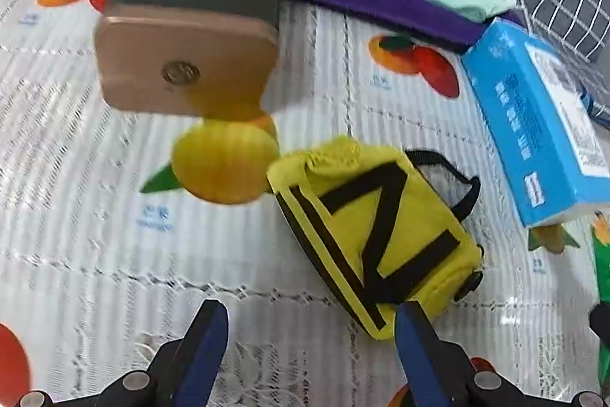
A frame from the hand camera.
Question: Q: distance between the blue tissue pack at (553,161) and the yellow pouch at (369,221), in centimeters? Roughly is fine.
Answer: About 14 cm, straight-line.

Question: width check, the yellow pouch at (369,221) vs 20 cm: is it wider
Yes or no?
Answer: No.

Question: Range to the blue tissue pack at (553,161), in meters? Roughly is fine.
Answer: Around 0.21 m.

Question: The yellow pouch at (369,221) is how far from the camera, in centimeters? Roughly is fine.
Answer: 17 cm from the camera.

